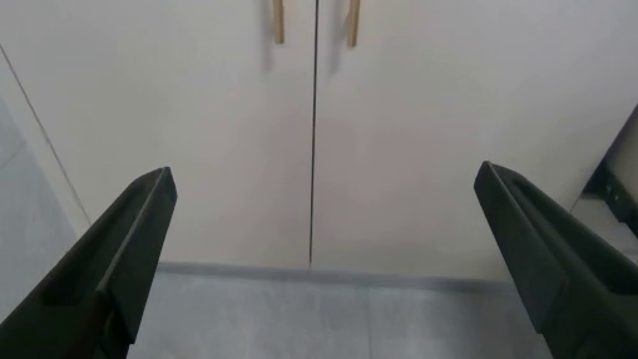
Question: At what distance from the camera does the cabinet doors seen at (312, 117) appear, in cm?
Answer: 53.3 cm

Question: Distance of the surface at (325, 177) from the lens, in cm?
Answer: 60.2 cm

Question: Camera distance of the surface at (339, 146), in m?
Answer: 0.564 m

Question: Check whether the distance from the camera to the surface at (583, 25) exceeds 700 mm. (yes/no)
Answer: No

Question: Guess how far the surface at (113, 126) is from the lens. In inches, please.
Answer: 21.5 in

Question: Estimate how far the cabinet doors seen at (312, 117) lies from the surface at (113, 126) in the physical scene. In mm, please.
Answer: 276 mm

